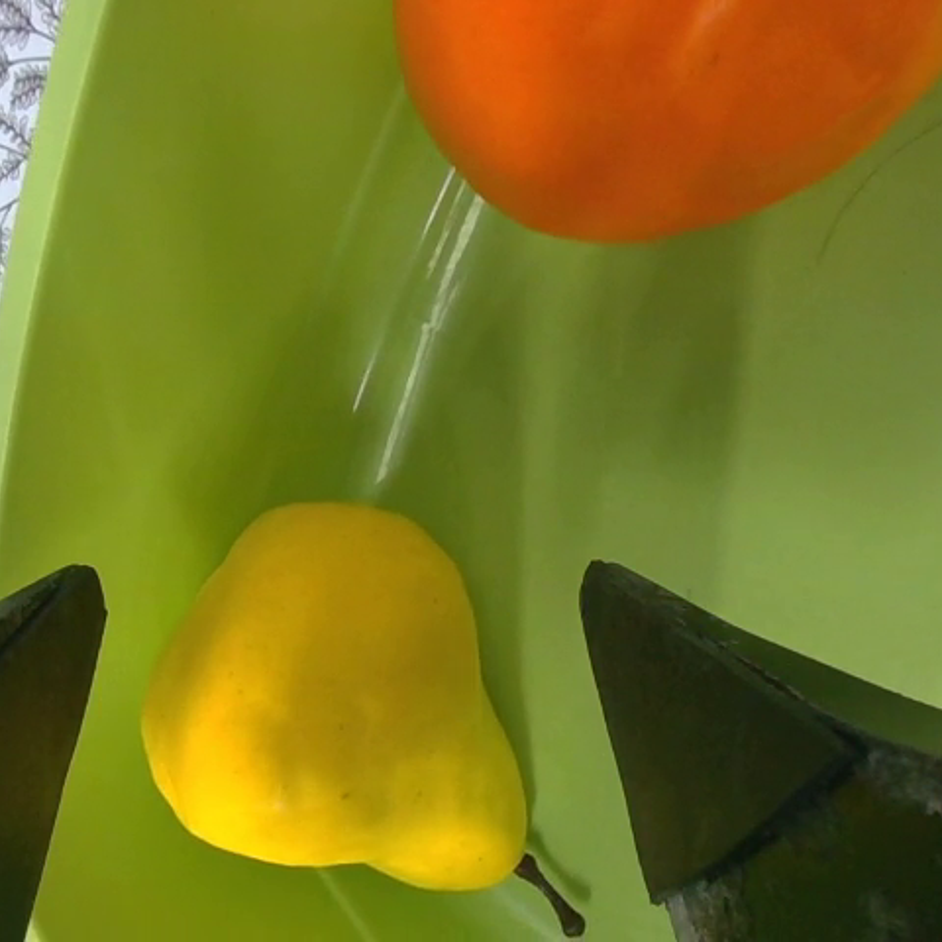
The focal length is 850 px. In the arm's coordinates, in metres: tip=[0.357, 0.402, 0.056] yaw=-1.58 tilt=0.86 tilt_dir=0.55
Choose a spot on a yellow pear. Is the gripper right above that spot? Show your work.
Yellow pear: pixel (332, 687)
Spot straight below the gripper: (341, 584)
Gap right in the picture ≈ 0.006 m
Gap up in the picture ≈ -0.013 m
Picture right, in the arm's axes = (cos(yaw), sin(yaw)) = (cos(-1.58), sin(-1.58)) = (-0.009, -1.000)
Picture up, in the arm's axes = (-sin(yaw), cos(yaw)) = (1.000, -0.009)
Move = gap right × picture right + gap up × picture up = 0.006 × (-0.009, -1.000) + (-0.013) × (1.000, -0.009) = (-0.013, -0.006) m
Target = tip + move = (0.357, 0.402) + (-0.013, -0.006) = (0.344, 0.396) m
Distance to move = √((-0.013)² + (-0.006)²) = 0.014 m
Lined up (within 0.02 m)? 0.014 < 0.02, so yes
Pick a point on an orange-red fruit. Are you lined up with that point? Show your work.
Orange-red fruit: pixel (664, 101)
Spot straight below the gripper: (341, 584)
Gap right in the picture ≈ 0.052 m
Gap up in the picture ≈ 0.072 m
Picture right, in the arm's axes = (cos(yaw), sin(yaw)) = (cos(-1.58), sin(-1.58)) = (-0.009, -1.000)
Picture up, in the arm's axes = (-sin(yaw), cos(yaw)) = (1.000, -0.009)
Move = gap right × picture right + gap up × picture up = 0.052 × (-0.009, -1.000) + 0.072 × (1.000, -0.009) = (0.072, -0.053) m
Target = tip + move = (0.357, 0.402) + (0.072, -0.053) = (0.429, 0.349) m
Distance to move = √(0.072² + (-0.053)²) = 0.089 m
Lined up (within 0.02 m)? 0.089 ≥ 0.02, so no
